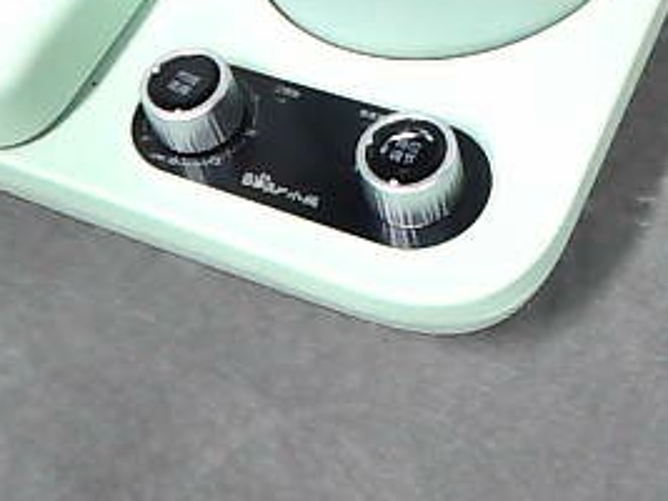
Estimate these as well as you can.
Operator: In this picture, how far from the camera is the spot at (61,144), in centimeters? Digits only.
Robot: 41
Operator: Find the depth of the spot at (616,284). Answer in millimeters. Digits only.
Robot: 401
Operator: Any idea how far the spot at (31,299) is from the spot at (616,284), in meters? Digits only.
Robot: 0.22
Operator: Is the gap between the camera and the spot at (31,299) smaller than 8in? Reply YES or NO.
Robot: NO
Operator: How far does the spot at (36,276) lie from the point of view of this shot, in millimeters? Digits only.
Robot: 442
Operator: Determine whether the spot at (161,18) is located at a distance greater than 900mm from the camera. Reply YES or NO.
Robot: NO
